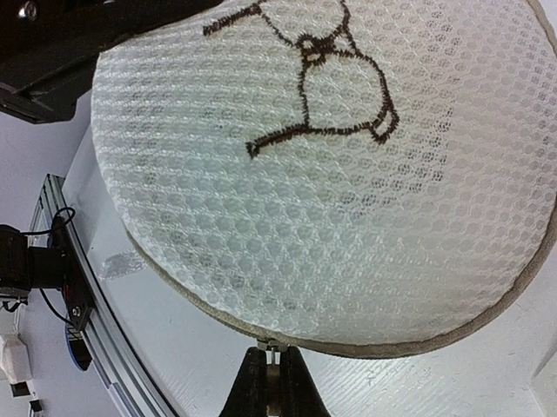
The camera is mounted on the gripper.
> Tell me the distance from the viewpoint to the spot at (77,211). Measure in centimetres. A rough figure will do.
roughly 42 centimetres
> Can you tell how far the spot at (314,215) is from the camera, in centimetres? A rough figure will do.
roughly 7 centimetres
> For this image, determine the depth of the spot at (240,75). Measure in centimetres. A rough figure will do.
roughly 7 centimetres
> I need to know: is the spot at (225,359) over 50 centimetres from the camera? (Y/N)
N
